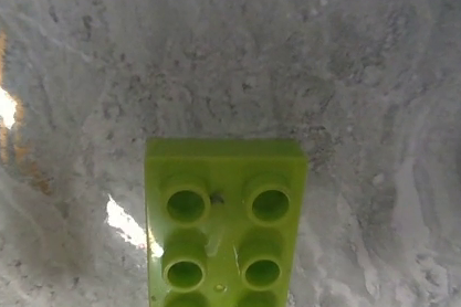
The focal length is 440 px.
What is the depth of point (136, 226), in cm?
9.9
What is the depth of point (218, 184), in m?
0.085
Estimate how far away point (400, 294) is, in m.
0.114
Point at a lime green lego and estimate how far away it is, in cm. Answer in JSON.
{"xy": [223, 197], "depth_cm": 8.6}
